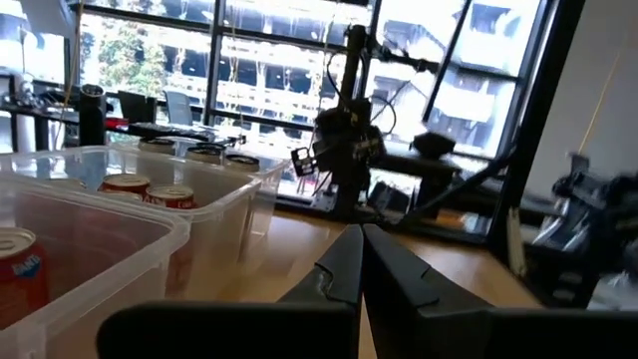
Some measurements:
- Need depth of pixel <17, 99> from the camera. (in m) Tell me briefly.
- 2.3 m or so.
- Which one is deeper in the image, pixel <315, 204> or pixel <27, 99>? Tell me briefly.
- Pixel <27, 99> is the farther one.
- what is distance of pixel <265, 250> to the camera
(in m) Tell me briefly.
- 0.5 m from the camera.
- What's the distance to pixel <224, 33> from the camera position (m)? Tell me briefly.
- About 3.2 m from the camera.
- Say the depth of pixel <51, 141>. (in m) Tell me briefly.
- Roughly 2.5 m from the viewpoint.
